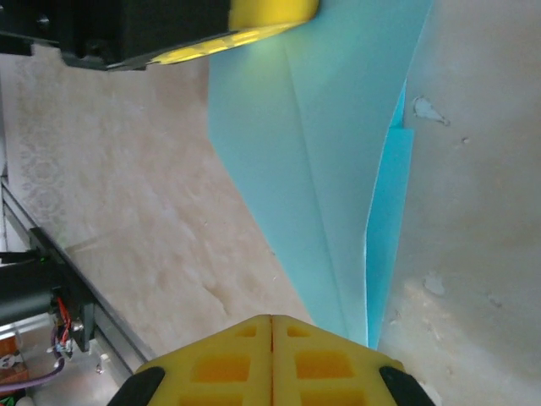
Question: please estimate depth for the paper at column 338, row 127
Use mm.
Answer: 122 mm.

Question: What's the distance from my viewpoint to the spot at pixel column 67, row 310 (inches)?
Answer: 14.3 in.

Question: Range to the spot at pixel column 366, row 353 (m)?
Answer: 0.069 m.

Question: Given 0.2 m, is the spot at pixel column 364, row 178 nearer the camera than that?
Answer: Yep.

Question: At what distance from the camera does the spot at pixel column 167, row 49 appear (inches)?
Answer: 3.9 in.

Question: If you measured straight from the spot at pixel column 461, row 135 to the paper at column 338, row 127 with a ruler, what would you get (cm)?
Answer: 4.1 cm.

